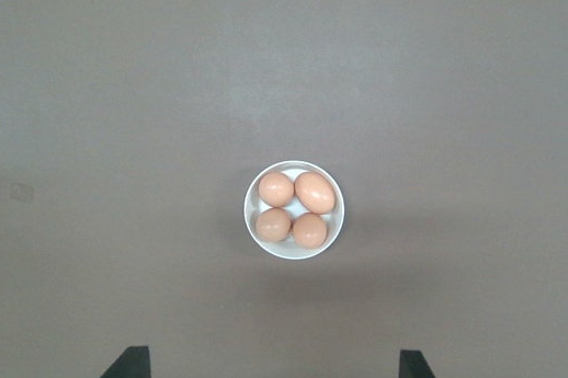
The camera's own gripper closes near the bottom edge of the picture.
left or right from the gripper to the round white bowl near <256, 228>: left
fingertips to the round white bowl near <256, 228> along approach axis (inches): 13.8
